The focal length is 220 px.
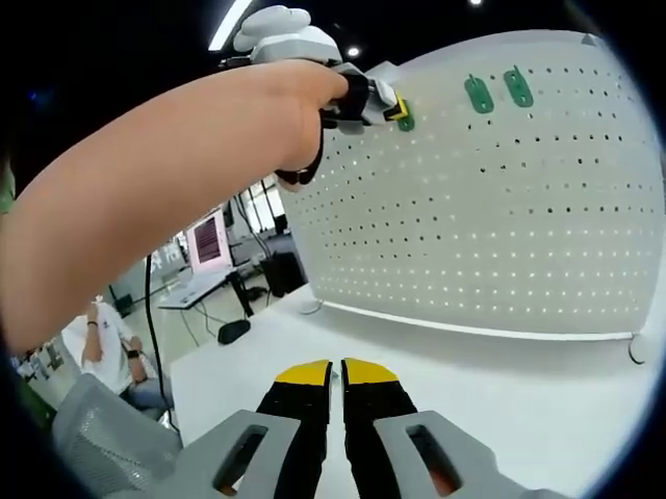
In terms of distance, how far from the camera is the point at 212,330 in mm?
2425

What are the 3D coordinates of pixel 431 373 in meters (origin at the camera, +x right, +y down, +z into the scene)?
(0.124, 0.152, 0.240)

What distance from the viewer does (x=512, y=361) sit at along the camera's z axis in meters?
0.19

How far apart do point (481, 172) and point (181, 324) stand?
3.96 metres

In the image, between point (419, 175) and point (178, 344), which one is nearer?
point (419, 175)

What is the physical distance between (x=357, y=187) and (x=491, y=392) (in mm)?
342

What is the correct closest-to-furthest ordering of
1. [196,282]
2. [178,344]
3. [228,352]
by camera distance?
1. [228,352]
2. [196,282]
3. [178,344]

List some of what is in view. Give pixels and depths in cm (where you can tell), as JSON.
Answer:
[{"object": "white table", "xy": [500, 384], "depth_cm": 17.2}, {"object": "seated person", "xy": [108, 343]}, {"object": "white pegboard mounting plate", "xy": [500, 208], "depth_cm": 19.5}, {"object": "monitor", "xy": [208, 241], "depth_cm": 77.8}, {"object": "green hook", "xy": [405, 120], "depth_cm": 22.9}]

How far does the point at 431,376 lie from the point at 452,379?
2.9 centimetres

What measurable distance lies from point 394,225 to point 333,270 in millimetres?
191

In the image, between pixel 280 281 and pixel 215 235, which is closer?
pixel 215 235

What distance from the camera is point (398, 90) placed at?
0.701 feet

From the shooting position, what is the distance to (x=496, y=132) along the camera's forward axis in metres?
0.16

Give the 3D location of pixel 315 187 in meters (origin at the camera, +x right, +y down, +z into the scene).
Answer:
(-0.039, -0.130, 0.395)

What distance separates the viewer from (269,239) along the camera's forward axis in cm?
299.4

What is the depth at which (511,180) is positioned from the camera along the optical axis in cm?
17.2

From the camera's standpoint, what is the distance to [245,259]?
14.397 feet

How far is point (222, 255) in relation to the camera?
29.40 inches
